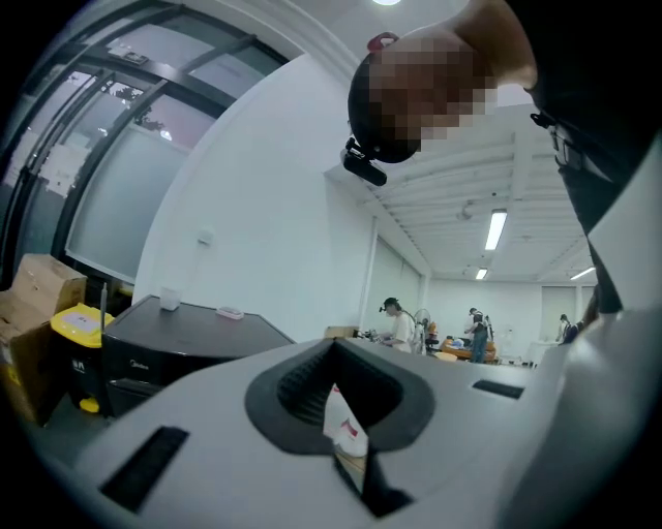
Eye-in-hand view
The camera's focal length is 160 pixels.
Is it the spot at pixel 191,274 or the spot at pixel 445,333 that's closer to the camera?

the spot at pixel 191,274

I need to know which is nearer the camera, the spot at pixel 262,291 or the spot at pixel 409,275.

the spot at pixel 262,291

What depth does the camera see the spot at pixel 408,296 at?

3.84 m

